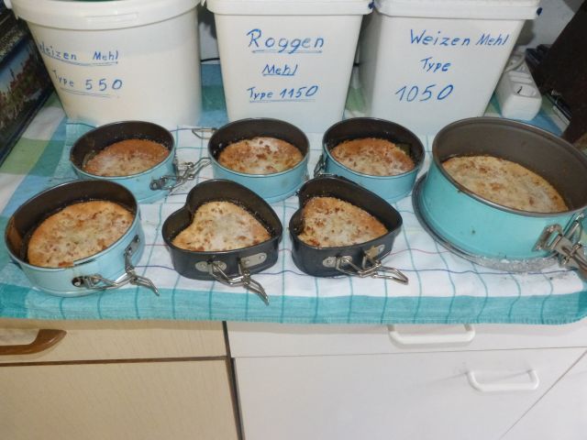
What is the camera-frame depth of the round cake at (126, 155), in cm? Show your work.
Edge pixels: (82, 167), (168, 149)
Real size across the view ≈ 11.2 cm
Size in the image = √((168 - 82)² + (167 - 149)²) = 88 px
Focal length ≈ 420 px
Depth = focal length · real size / size in the image = 420 · 11.2 / 88 = 53.5 cm
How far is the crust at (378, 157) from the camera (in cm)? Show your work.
Edge pixels: (332, 157), (410, 157)
Real size across the view ≈ 10.2 cm
Size in the image = 410 - 332 = 78 px
Depth = focal length · real size / size in the image = 420 · 10.2 / 78 = 54.9 cm
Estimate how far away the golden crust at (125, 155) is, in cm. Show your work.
Edge pixels: (82, 168), (169, 150)
Real size across the view ≈ 11.4 cm
Size in the image = √((169 - 82)² + (168 - 150)²) = 89 px
Depth = focal length · real size / size in the image = 420 · 11.4 / 89 = 53.8 cm
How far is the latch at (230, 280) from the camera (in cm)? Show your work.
Edge pixels: (200, 265), (268, 297)
Real size across the view ≈ 7.2 cm
Size in the image = √((268 - 200)² + (297 - 265)²) = 75 px
Depth = focal length · real size / size in the image = 420 · 7.2 / 75 = 40.3 cm
